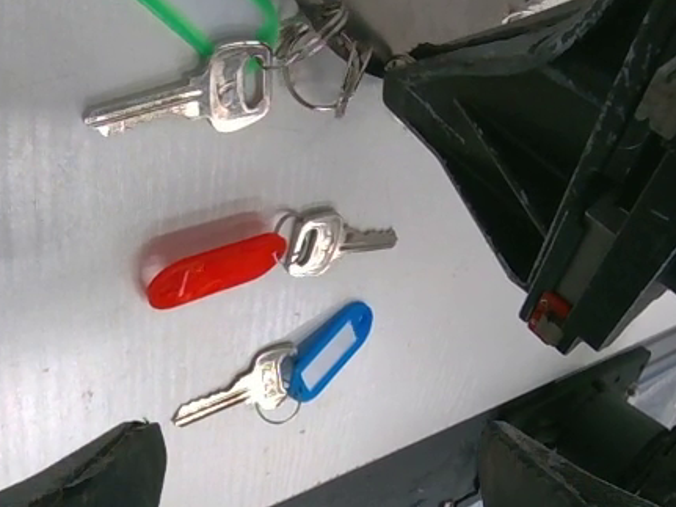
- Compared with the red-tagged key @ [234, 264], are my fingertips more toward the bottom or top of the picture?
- The fingertips are closer to the bottom edge than the red-tagged key @ [234, 264].
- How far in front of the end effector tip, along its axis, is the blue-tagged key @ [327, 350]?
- 8.4 cm forward.
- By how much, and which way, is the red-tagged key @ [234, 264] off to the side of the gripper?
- 2.6 cm left, roughly.
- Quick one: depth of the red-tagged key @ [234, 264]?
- That's 20.4 cm.
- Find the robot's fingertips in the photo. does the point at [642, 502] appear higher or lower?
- In the photo, the point at [642, 502] appears lower than the robot's fingertips.
